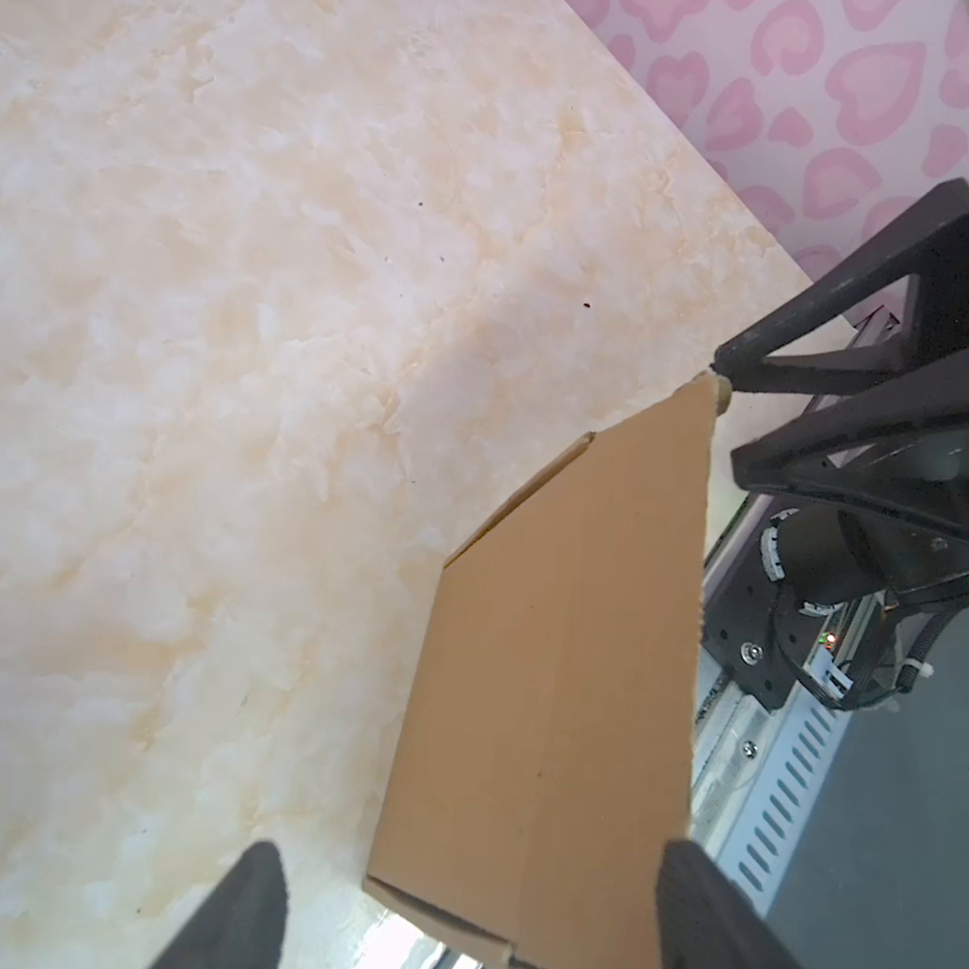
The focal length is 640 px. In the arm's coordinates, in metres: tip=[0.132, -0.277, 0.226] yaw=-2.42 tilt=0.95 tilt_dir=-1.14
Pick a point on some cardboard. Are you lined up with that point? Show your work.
Cardboard: pixel (534, 812)
Spot straight below the gripper: (286, 839)
Offset right in the image ≈ 0.050 m
Offset up in the image ≈ 0.009 m
Image right, in the arm's axes = (cos(yaw), sin(yaw)) = (cos(-2.42), sin(-2.42)) = (-0.751, -0.661)
Image up, in the arm's axes = (-sin(yaw), cos(yaw)) = (0.661, -0.751)
Move = offset right × image right + offset up × image up = 0.050 × (-0.751, -0.661) + 0.009 × (0.661, -0.751) = (-0.032, -0.040) m
Target = tip + move = (0.132, -0.277) + (-0.032, -0.040) = (0.100, -0.317) m
Length of the move = √((-0.032)² + (-0.040)²) = 0.051 m
Lined up (within 0.02 m)? 0.051 ≥ 0.02, so no
